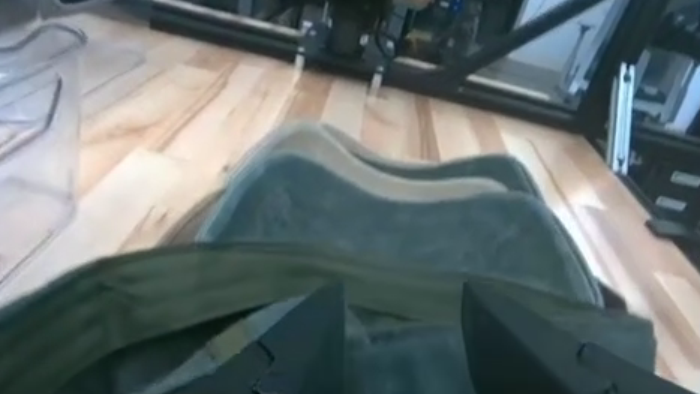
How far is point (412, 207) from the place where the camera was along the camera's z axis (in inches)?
11.70

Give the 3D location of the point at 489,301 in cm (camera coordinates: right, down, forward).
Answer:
(2.7, 2.0, 9.1)

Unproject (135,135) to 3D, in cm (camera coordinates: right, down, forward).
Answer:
(-17.6, -5.0, 40.6)

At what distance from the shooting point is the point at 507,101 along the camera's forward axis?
686mm

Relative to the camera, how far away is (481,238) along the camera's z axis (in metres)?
0.26

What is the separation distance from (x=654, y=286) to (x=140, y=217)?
392 mm

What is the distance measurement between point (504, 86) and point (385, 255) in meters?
0.55

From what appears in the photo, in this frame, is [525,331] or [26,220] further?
[26,220]

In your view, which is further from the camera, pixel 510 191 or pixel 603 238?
pixel 603 238

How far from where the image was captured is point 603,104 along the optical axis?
654 mm

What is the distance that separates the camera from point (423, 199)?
0.998ft

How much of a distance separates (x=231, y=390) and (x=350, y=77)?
634mm

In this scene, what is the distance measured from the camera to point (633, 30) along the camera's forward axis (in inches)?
24.12

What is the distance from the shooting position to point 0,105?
20.9 cm

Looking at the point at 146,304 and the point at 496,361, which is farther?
the point at 146,304

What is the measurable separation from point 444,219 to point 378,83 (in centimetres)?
39.7

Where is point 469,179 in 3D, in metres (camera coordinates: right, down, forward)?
(0.081, -0.012, 0.327)

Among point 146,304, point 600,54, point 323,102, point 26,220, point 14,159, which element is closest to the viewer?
point 146,304

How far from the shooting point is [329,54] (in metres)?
0.66

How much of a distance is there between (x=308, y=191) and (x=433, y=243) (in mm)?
76

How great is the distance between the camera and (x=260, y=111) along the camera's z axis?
505 mm

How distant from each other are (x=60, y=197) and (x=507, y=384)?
29.1cm

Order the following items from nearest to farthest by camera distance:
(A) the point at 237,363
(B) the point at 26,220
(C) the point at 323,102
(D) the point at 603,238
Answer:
(A) the point at 237,363
(B) the point at 26,220
(D) the point at 603,238
(C) the point at 323,102
